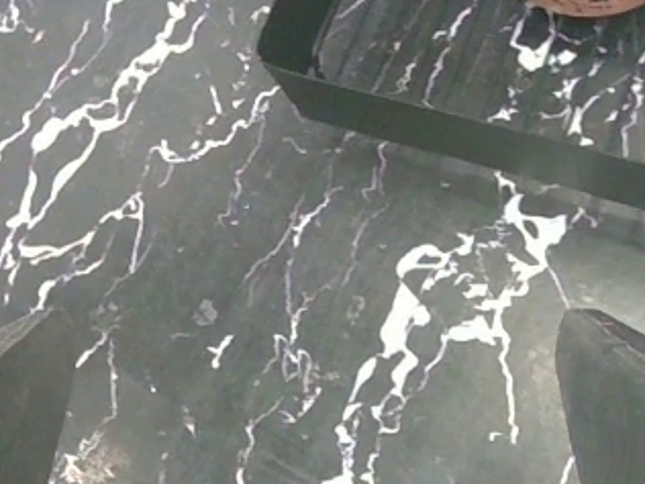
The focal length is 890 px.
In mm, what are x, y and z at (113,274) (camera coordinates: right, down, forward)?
(-102, 16, 432)

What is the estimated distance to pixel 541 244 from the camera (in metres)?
0.373

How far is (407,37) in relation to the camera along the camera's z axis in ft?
1.387

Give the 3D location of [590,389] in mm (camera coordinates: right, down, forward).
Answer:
(40, 22, 132)

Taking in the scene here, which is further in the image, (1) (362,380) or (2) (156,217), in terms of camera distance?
(2) (156,217)

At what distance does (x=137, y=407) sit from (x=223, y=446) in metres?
0.047

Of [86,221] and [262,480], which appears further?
[86,221]

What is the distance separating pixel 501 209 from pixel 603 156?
0.213 ft

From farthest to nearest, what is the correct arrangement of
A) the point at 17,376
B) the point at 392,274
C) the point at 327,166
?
1. the point at 327,166
2. the point at 392,274
3. the point at 17,376

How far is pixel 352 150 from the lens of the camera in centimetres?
41.4

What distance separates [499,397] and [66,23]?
0.312 m

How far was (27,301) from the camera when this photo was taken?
442 mm

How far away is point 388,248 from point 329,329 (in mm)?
44

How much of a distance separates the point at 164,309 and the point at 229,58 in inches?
5.21

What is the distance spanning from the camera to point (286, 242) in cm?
40.9

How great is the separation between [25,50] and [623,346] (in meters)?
0.445

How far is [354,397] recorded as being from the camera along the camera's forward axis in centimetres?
37.8

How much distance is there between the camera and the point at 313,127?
1.386 feet

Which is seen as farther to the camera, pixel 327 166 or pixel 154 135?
pixel 154 135

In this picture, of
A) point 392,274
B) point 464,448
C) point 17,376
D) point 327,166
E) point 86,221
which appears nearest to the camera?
point 17,376

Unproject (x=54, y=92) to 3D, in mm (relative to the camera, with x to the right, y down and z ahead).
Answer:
(-146, -81, 478)

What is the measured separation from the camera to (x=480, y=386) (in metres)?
0.363

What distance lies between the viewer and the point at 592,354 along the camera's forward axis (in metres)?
0.130
